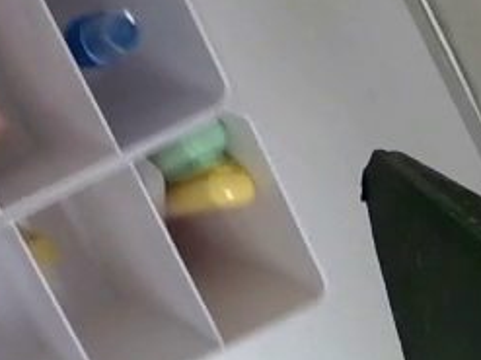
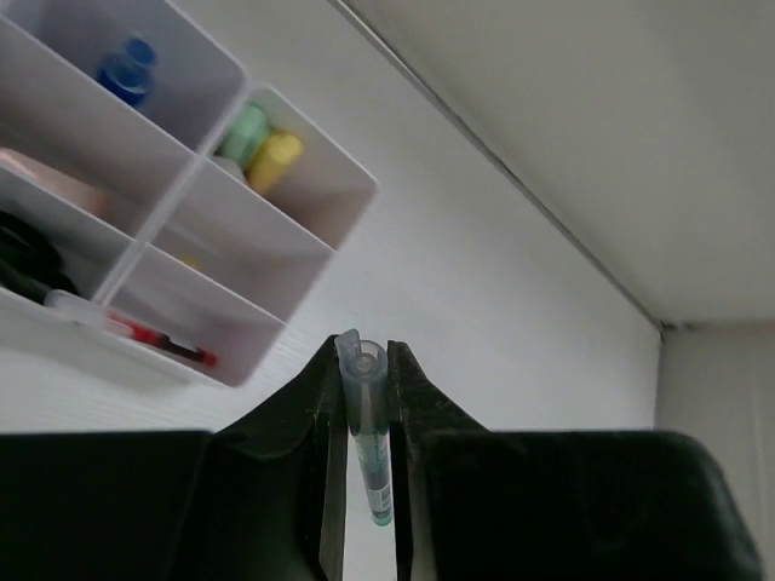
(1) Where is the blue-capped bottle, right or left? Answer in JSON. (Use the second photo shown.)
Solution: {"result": "left"}
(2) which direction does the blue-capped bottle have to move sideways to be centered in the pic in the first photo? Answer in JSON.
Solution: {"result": "right"}
